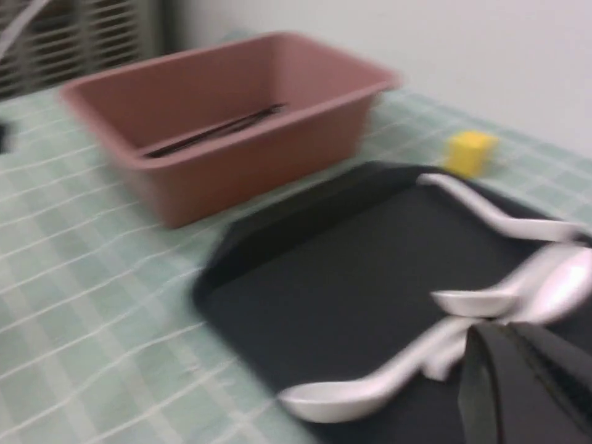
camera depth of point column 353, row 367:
0.37 m
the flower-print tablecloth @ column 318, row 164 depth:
no flower-print tablecloth visible
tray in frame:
yes
